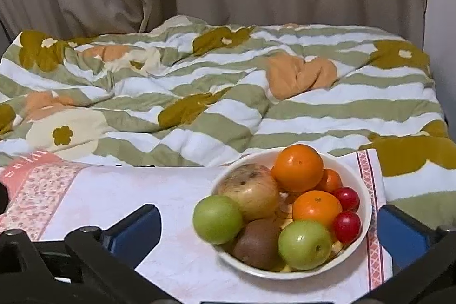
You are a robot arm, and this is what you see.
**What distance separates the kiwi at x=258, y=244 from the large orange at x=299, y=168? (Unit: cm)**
10.3

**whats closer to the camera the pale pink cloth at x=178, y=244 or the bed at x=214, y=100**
pale pink cloth

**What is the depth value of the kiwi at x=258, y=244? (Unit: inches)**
13.7

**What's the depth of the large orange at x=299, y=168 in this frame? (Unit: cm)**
40.2

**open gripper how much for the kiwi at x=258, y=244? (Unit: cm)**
4.4

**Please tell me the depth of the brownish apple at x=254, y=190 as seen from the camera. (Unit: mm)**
382

